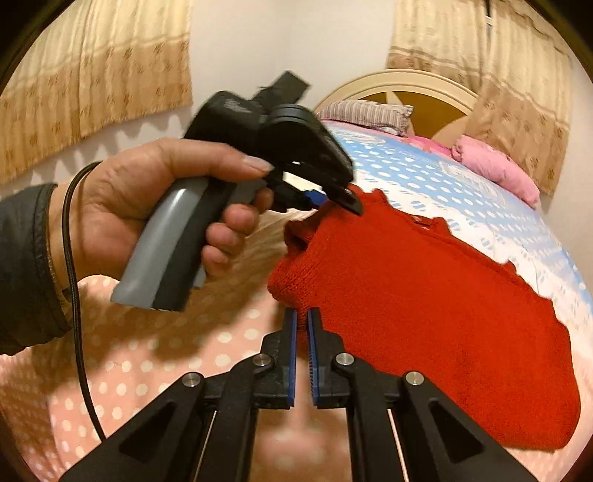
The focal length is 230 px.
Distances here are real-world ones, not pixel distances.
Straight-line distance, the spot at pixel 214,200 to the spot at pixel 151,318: 11.3 centimetres.
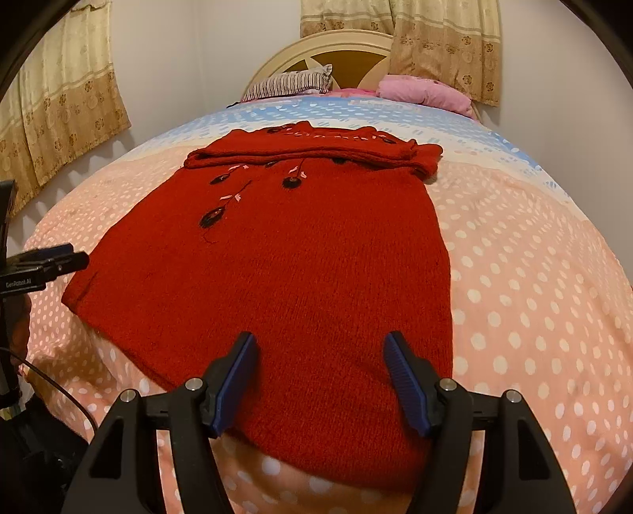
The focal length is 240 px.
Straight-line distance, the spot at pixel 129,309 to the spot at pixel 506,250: 29.7 centimetres.
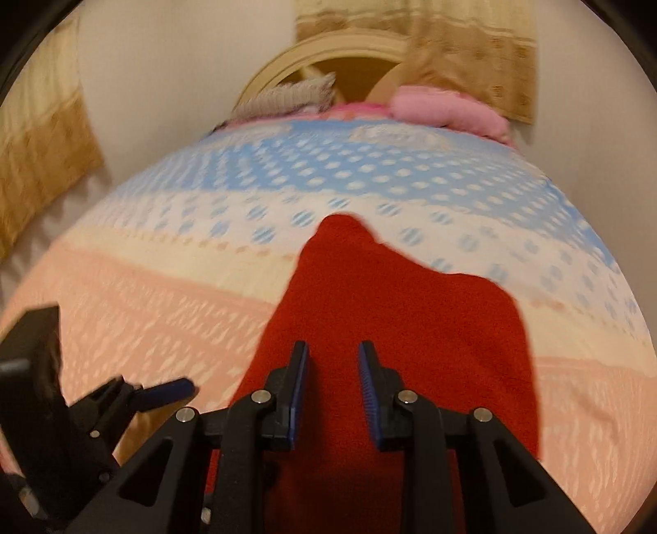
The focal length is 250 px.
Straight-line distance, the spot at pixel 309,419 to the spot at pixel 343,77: 170.4 centimetres.
